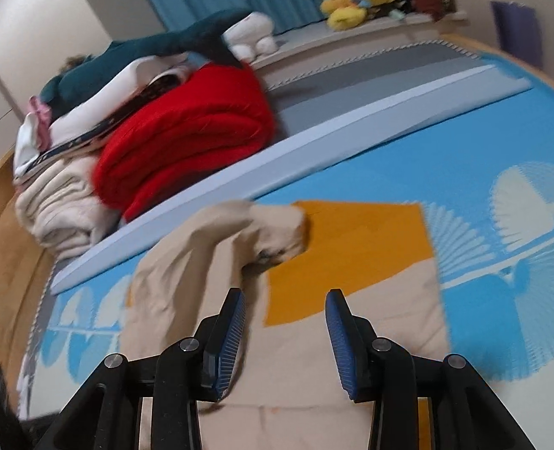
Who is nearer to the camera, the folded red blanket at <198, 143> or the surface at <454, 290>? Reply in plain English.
That would be the surface at <454, 290>.
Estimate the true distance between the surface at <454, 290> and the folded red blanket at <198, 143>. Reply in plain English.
Just about 60.1 cm.
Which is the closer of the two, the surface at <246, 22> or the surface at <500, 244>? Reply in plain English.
Going with the surface at <500, 244>.
